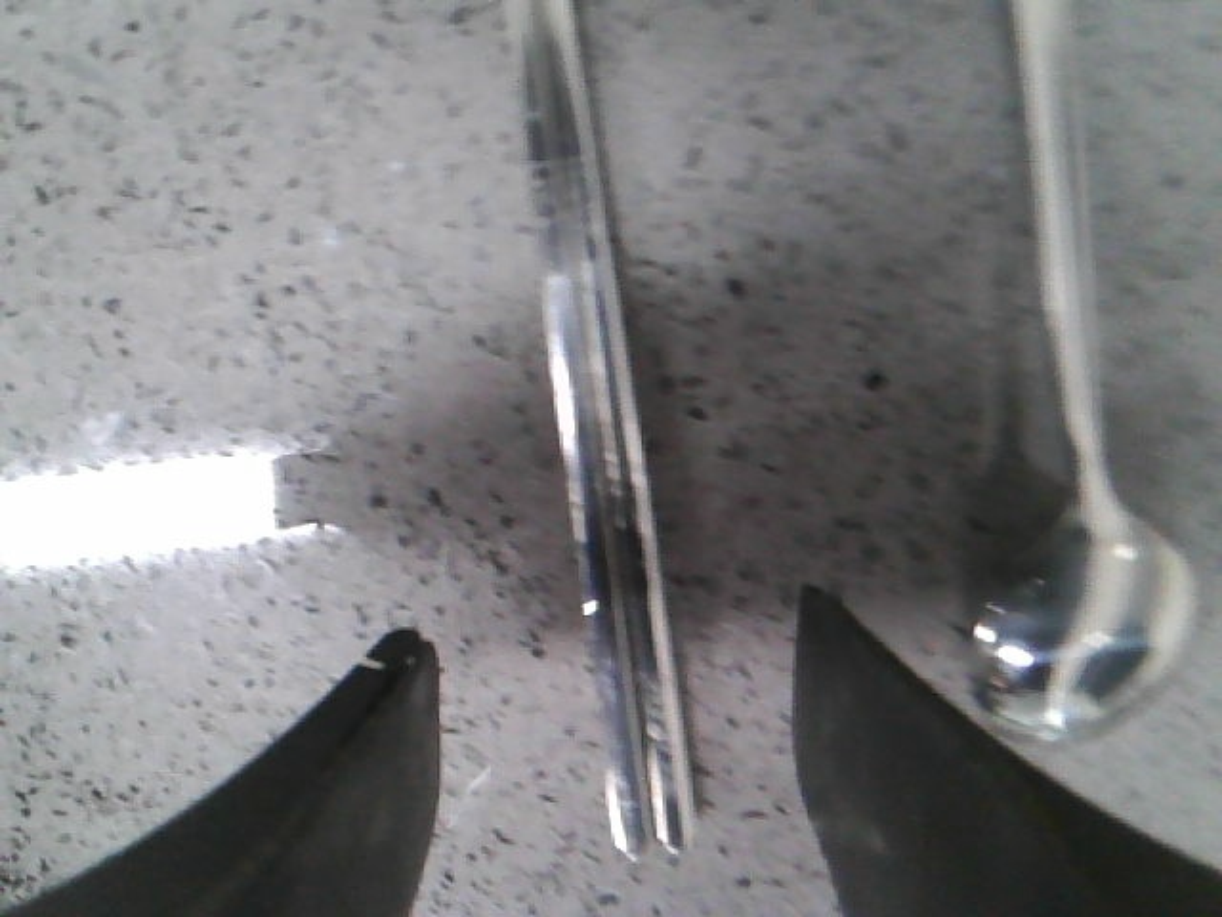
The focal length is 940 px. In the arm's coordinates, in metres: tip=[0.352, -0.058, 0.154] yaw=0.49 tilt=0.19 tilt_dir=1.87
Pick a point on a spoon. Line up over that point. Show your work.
Spoon: at (1093, 616)
Going straight down, the gripper lands at: (617, 587)
Gap right in the picture ≈ 0.082 m
Gap up in the picture ≈ -0.010 m
Picture right, in the arm's axes = (cos(yaw), sin(yaw)) = (cos(0.49), sin(0.49)) = (0.882, 0.471)
Picture up, in the arm's axes = (-sin(yaw), cos(yaw)) = (-0.471, 0.882)
Move = gap right · picture right + gap up · picture up = 0.082 · (0.882, 0.471) + (-0.010) · (-0.471, 0.882) = (0.077, 0.030) m
Goal = tip + move = (0.352, -0.058) + (0.077, 0.030) = (0.429, -0.028) m
Distance to move = √(0.077² + 0.030²) = 0.083 m
Lined up before the move (within 0.02 m)? 0.083 ≥ 0.02, so no
